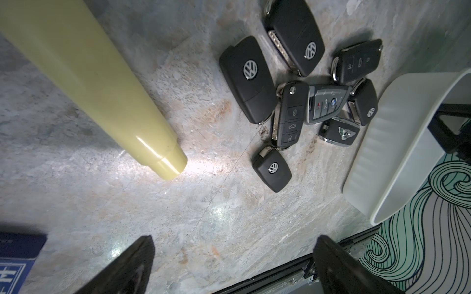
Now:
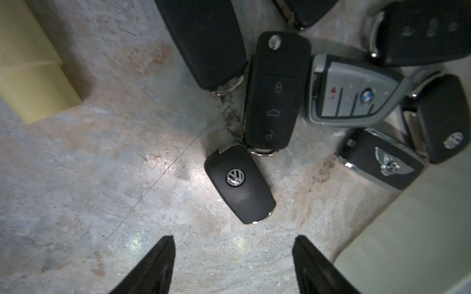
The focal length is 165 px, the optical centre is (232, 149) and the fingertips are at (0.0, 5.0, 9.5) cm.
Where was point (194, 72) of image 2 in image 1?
[251, 117]
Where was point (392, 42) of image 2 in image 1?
[343, 73]
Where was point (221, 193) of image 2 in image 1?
[264, 179]
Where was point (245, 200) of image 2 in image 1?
[278, 179]
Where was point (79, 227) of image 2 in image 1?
[171, 235]
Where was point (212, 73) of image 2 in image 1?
[262, 115]
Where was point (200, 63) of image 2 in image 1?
[256, 112]
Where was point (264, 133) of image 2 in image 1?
[287, 138]
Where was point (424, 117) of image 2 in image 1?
[358, 104]
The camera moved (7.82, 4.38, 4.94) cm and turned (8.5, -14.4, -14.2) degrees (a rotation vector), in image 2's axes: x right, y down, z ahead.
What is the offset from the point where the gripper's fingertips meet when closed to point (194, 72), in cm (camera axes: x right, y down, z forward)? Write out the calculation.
In image 1: (251, 117)
Lens distortion: small
Corrected for the turn = (251, 117) rotated by (-8.5, 14.4, 14.2) degrees = (299, 152)
Parallax in x = 299 - 194 = 105 px
Pixels from centre = 299 - 232 = 67 px
Depth = (focal length * move right - pixels from centre * move ahead) / parallax = (165 * 7.82 - 67 * 4.94) / 105 = (1290.3 - 330.98) / 105 = 959.32 / 105 = 9.1 cm
Right of the camera ~ -2.1 cm
Down from the camera ~ -4.0 cm
From the fingertips = (right, down, depth) - fingertips = (-2.1, -4.0, 9.1) - (0.0, 5.0, 9.5) = (-2.1, -9.0, -0.4) cm
Is that point where the fingertips would close? no
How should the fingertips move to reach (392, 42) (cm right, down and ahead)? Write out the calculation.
In image 1: (343, 73)
Lens distortion: small
Corrected for the turn = (343, 73) rotated by (-8.5, 14.4, 14.2) degrees = (426, 126)
Parallax in y = 126 - 42 = 84 px
Pixels from centre = 126 - 149 = -23 px
Depth = (focal length * move down - pixels from centre * move ahead) / parallax = (165 * 4.38 - (-23) * 4.94) / 84 = (722.7 - (-113.62)) / 84 = 836.32 / 84 = 10.0 cm
Right of the camera ~ 9.7 cm
Down from the camera ~ -6.1 cm
From the fingertips = (right, down, depth) - fingertips = (9.7, -6.1, 10.0) - (0.0, 5.0, 9.5) = (9.7, -11.1, 0.5) cm
Is that point where the fingertips would close? no
